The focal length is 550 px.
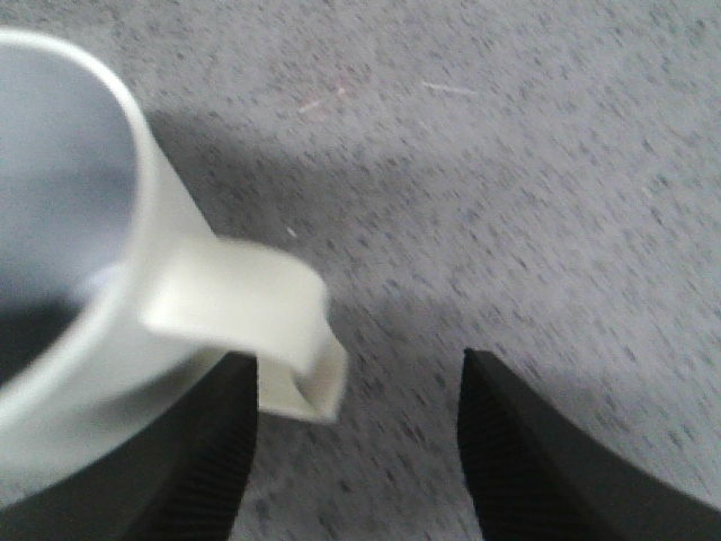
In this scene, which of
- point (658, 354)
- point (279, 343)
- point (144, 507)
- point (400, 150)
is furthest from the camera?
point (400, 150)

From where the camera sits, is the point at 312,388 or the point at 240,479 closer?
the point at 240,479

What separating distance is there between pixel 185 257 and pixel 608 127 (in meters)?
0.172

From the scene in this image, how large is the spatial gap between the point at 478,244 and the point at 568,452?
4.74 inches

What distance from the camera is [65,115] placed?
12.5 centimetres

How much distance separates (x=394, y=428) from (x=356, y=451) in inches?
0.52

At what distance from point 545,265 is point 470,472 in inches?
3.82

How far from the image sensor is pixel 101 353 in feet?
0.290

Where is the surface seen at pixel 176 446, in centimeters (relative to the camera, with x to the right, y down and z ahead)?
(-2.5, 2.6, 7.7)

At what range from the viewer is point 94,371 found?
90mm

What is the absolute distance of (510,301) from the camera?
0.183 m

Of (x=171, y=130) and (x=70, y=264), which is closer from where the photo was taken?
(x=70, y=264)

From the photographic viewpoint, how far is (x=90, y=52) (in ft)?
0.790

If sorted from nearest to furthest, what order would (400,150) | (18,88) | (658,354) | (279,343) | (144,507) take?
(144,507) → (279,343) → (18,88) → (658,354) → (400,150)

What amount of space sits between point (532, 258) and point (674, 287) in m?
0.045

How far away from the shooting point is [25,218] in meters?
0.156

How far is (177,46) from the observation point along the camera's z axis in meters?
0.241

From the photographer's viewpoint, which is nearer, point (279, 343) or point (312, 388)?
point (279, 343)

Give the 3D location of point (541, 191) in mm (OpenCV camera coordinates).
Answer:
(66, -24, 199)

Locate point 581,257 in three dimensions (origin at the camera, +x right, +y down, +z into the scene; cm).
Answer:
(7.6, 0.0, 18.7)

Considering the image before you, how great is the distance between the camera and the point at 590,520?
0.197ft

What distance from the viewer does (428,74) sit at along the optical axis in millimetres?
225

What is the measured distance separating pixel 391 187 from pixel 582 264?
71 mm
